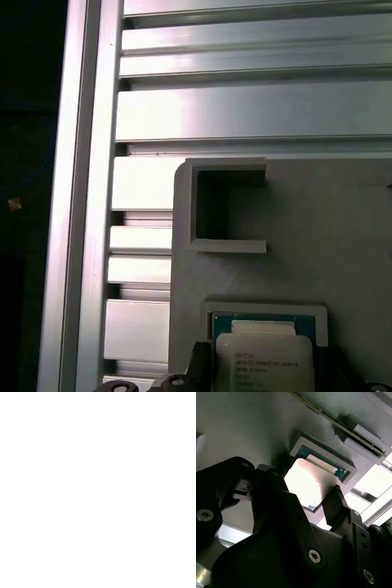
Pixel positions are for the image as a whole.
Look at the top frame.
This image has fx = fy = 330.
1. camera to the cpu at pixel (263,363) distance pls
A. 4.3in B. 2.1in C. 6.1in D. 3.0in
A
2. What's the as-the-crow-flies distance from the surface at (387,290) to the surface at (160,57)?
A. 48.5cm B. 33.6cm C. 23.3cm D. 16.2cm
D
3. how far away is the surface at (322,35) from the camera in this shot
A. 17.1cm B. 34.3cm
A
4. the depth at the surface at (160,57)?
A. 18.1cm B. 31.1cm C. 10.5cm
A
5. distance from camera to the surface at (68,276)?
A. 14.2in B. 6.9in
B
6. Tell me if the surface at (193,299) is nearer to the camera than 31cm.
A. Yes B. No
A
